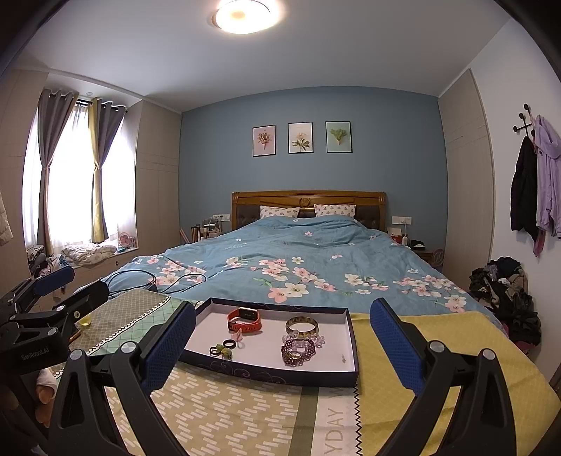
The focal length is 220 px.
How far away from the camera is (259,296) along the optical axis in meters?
0.66

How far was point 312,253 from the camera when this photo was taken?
124.6 centimetres

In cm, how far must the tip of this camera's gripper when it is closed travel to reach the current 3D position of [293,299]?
54.6

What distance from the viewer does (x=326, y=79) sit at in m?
1.94

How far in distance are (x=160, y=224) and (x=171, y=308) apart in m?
2.54

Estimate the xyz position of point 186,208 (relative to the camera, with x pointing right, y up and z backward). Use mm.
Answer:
(-1373, 491, -2869)

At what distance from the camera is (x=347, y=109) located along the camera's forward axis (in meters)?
2.12

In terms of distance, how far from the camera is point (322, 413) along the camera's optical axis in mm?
193

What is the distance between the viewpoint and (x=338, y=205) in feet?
7.02

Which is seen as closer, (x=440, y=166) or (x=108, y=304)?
(x=108, y=304)

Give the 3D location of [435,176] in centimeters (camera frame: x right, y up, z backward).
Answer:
(181.8, 78.6, -198.9)

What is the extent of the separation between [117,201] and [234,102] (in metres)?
2.03

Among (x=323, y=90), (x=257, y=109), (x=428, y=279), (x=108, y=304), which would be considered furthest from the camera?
(x=257, y=109)

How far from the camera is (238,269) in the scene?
0.86 metres

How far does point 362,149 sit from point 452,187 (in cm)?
117.7

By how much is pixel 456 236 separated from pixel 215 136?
324.9 cm

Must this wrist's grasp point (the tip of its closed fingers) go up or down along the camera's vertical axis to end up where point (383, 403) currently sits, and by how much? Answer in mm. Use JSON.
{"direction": "down", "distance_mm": 165}

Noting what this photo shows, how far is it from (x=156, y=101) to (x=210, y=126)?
892 millimetres

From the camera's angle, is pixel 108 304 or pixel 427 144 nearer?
pixel 108 304

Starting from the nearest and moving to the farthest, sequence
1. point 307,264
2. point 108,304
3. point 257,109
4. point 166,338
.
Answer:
point 166,338, point 108,304, point 307,264, point 257,109

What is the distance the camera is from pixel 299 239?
62.40 inches

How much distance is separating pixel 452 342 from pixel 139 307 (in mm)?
684

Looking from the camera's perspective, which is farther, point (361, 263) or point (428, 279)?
point (361, 263)

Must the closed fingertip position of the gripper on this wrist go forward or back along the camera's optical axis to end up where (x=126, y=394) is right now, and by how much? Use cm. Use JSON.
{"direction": "back", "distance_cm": 8.9}

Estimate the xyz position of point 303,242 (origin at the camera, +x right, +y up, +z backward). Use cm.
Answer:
(15.0, 0.1, -151.2)

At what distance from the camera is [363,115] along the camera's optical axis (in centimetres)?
208.2

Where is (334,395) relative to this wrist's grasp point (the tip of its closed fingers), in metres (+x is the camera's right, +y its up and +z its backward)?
(0.067, -0.160, -0.092)
